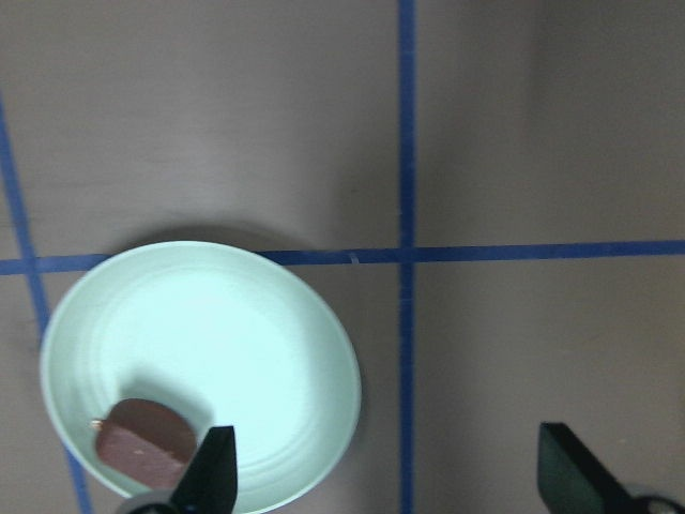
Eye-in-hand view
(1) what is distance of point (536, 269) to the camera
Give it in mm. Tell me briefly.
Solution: Approximately 323 mm.
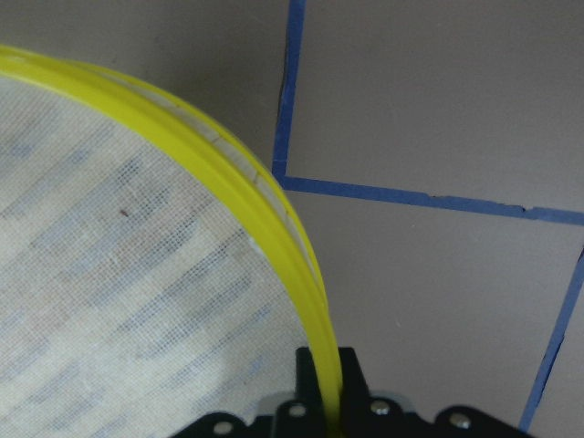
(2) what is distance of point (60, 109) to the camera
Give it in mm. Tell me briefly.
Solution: Approximately 136 mm.
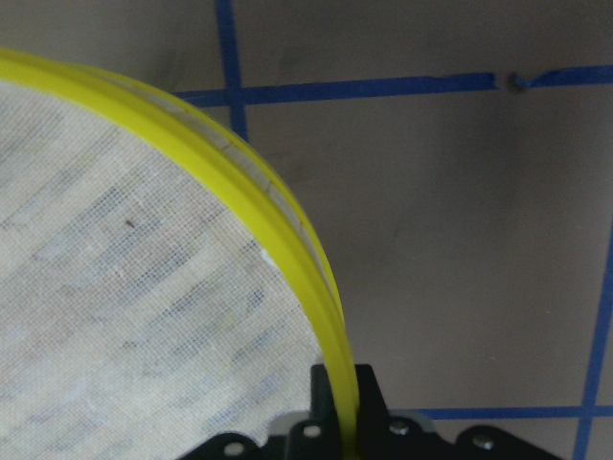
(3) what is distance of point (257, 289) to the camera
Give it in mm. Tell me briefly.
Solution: Approximately 146 mm.
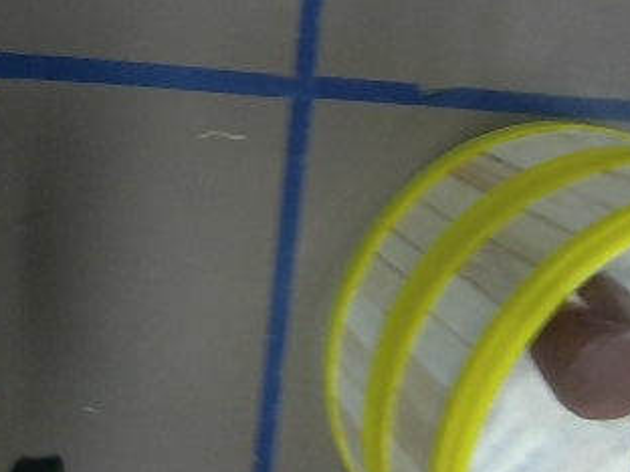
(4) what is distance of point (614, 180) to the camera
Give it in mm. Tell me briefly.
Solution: Approximately 358 mm.
